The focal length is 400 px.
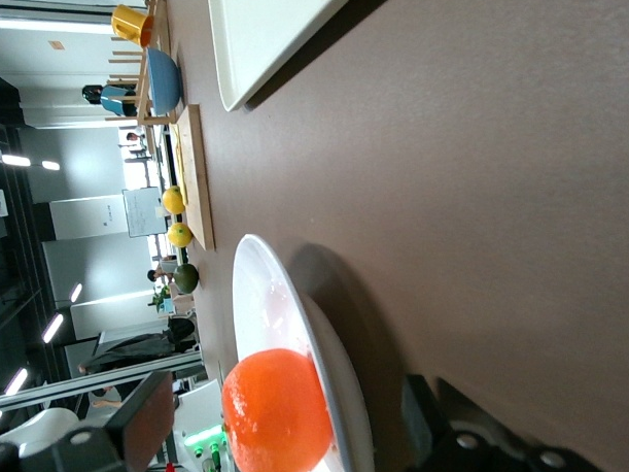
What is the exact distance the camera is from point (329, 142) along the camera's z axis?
0.20 m

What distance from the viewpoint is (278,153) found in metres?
0.28

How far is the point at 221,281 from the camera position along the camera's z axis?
24.93 inches

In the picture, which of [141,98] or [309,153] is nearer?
[309,153]

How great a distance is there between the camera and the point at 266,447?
0.668 feet

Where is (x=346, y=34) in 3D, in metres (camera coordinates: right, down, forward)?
(0.013, -0.085, 0.168)

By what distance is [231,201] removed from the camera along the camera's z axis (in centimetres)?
47.0

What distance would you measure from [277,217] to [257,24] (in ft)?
0.45

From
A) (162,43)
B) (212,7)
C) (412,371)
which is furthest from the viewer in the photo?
(162,43)

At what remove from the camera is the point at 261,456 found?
0.20 meters

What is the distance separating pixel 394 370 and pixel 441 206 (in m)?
0.08

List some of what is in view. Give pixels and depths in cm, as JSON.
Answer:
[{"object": "plate", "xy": [340, 402], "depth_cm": 15.1}, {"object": "orange", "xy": [277, 412], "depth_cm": 20.5}]

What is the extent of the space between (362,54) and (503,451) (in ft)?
0.47

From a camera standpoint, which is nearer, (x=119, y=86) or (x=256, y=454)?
(x=256, y=454)

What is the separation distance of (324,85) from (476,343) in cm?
13.6

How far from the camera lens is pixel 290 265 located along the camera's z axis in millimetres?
284

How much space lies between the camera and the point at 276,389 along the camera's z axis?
210 millimetres

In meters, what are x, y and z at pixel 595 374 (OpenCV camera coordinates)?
(0.062, 0.031, 0.086)
